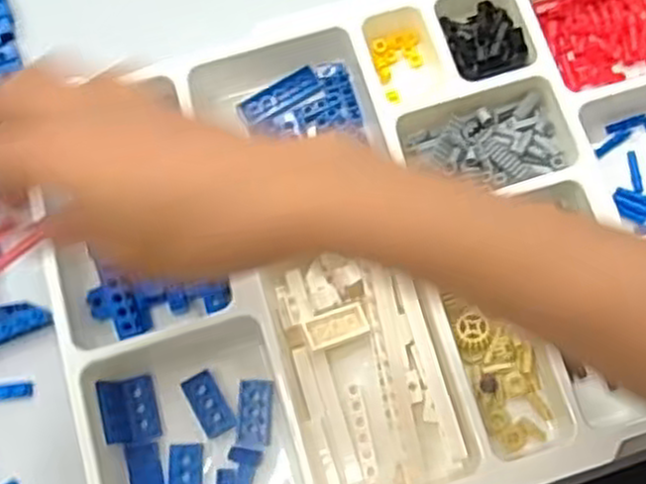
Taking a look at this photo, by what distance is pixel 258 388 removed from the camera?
1.265 feet

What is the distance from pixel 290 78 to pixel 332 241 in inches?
7.29

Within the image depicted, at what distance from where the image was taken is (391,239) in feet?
0.902

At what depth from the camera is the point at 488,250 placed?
0.276 meters

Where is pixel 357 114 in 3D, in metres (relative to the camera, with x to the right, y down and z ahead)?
(0.020, -0.070, 0.424)

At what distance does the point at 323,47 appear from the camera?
1.413 ft

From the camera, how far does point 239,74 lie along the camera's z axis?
42.6 centimetres

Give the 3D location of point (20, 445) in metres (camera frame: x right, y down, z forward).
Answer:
(-0.151, 0.103, 0.399)

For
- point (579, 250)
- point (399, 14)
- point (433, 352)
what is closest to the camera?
point (579, 250)

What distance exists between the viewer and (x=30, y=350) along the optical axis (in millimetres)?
409

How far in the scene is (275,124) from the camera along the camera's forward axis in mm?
427

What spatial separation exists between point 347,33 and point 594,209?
161 mm

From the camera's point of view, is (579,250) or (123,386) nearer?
(579,250)

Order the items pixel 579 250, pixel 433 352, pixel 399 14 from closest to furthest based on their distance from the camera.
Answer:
pixel 579 250 → pixel 433 352 → pixel 399 14

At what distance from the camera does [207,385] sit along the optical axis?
38.9cm

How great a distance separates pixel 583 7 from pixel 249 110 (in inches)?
7.82

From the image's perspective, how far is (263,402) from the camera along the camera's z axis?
38.5 cm

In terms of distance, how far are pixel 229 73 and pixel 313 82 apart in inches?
1.81

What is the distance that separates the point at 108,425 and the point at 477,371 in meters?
0.181

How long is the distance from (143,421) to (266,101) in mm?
181

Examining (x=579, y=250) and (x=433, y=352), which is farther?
(x=433, y=352)

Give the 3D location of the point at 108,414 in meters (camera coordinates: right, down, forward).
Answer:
(-0.103, 0.084, 0.382)
